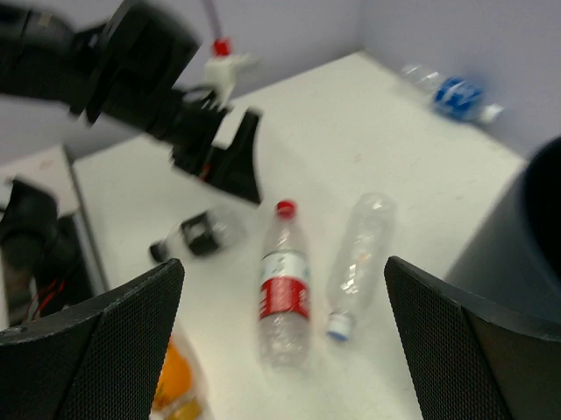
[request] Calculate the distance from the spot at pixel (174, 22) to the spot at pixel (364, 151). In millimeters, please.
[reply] Approx. 409 millimeters
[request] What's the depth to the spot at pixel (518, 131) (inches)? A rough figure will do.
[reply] Approx. 24 inches
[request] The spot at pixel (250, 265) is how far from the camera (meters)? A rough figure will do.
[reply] Approx. 0.51 meters
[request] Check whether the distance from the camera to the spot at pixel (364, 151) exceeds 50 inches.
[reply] No
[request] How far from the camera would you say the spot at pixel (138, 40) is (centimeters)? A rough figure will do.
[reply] Approx. 30 centimeters
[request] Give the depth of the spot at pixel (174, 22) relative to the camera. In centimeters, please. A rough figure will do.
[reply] Approx. 32 centimeters
